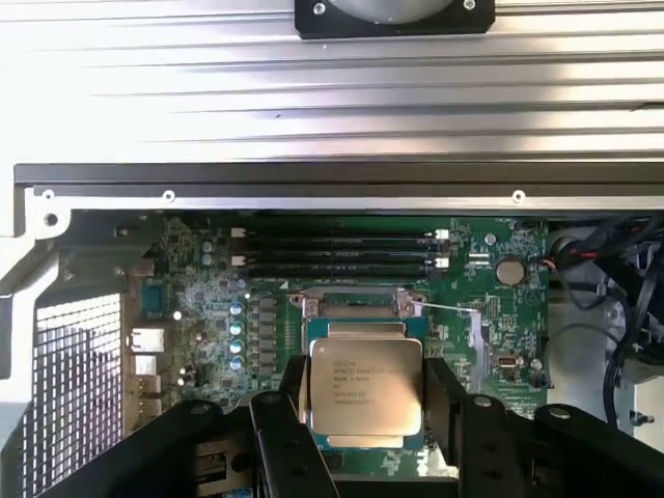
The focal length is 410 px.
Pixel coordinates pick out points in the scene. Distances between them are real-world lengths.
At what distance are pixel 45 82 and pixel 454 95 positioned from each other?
344mm

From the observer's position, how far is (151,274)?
0.294 m

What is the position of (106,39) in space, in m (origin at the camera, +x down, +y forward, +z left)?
(-0.180, 0.340, 0.189)

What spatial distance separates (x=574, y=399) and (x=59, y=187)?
36.6cm

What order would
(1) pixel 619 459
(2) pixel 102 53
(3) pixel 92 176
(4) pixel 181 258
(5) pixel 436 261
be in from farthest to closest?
(2) pixel 102 53 > (4) pixel 181 258 > (5) pixel 436 261 > (3) pixel 92 176 > (1) pixel 619 459

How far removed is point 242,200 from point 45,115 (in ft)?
0.963

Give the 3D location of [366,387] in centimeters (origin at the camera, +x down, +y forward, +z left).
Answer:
(4.6, 13.9, -1.2)

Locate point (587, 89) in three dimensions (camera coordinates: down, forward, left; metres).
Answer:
(-0.132, 0.325, -0.206)

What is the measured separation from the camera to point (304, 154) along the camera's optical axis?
1.103 ft

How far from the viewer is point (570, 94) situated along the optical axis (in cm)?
32.6

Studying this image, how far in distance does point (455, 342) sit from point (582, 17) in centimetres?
27.8

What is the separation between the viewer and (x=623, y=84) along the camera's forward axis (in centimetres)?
32.3

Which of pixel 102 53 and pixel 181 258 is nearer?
pixel 181 258

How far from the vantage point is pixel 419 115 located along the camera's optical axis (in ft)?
1.090

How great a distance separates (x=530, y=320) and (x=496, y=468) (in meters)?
0.259

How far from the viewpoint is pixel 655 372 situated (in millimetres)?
226

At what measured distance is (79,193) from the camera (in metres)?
0.164

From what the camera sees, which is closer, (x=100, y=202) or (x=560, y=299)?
(x=100, y=202)

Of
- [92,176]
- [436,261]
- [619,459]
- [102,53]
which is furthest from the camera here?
[102,53]

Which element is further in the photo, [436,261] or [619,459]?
[436,261]

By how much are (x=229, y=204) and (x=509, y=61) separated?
0.283 metres

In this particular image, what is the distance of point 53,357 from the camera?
213 mm

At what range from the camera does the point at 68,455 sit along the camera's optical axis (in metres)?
0.225
